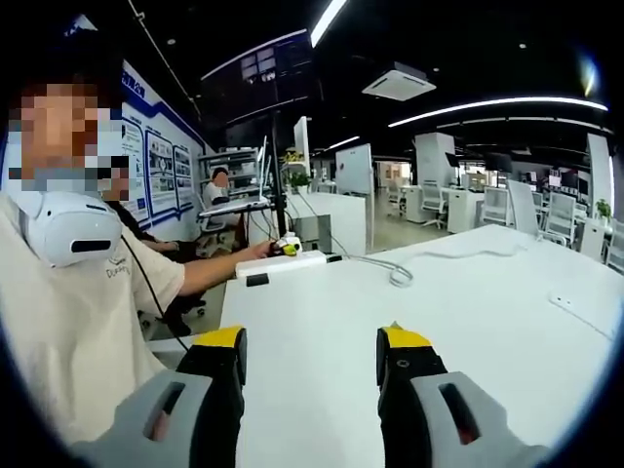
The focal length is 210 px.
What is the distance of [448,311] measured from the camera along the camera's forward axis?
26.4 cm

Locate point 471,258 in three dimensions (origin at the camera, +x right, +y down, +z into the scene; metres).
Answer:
(0.429, 0.057, 0.428)

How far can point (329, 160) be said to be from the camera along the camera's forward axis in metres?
6.252

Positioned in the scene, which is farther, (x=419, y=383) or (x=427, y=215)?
(x=427, y=215)

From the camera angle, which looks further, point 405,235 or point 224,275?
point 405,235

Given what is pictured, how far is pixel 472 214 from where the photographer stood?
2.669m

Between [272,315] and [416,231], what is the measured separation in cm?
355.7

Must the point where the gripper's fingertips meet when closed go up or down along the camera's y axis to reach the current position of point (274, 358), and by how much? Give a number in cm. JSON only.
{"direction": "down", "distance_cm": 9.6}

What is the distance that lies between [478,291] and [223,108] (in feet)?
3.564

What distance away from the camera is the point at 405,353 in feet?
0.257

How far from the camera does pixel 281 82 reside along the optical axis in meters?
0.618

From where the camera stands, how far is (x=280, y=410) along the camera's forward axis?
14.8 centimetres

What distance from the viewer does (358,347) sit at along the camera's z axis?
232 mm

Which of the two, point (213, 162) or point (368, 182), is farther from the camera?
point (213, 162)

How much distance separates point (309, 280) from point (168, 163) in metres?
3.130

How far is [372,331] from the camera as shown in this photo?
259 millimetres

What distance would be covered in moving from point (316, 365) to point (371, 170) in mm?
2241

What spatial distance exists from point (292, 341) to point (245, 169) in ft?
17.297

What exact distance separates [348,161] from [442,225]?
2.373m

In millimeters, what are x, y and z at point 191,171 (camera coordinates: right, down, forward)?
(-2550, -1415, 3684)

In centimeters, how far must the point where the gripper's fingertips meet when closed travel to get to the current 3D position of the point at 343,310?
20.2

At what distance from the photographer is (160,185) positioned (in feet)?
7.014

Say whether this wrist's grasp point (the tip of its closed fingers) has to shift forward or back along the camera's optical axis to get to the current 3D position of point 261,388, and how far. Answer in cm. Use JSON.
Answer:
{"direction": "forward", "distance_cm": 4.9}

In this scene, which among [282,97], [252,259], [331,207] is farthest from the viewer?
[331,207]

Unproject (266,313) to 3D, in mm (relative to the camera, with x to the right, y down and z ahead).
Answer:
(-74, 126, 319)

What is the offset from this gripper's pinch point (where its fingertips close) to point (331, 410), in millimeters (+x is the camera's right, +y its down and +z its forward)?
(9, 113, 19)

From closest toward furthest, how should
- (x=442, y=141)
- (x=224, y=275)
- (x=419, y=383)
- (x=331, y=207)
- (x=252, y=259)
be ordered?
(x=419, y=383) → (x=224, y=275) → (x=252, y=259) → (x=331, y=207) → (x=442, y=141)
